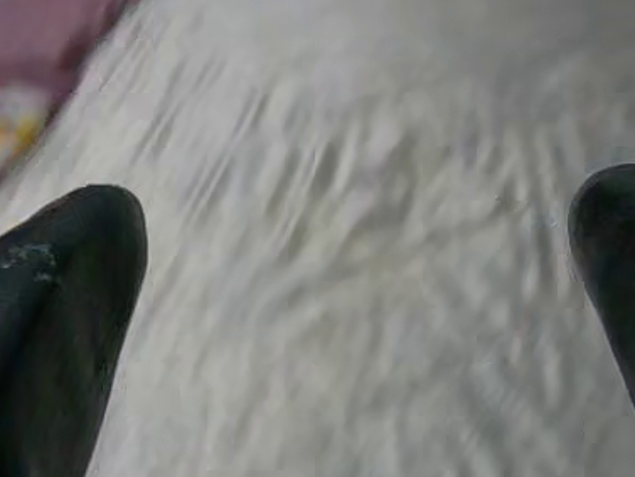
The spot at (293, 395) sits 16.8 in from the camera.
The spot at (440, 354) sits 18.2 in from the camera.
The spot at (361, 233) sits 21.3 in from the camera.
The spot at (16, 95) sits 23.1 in from the camera.
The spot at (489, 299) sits 20.0 in from the camera.
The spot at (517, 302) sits 20.0 in from the camera.
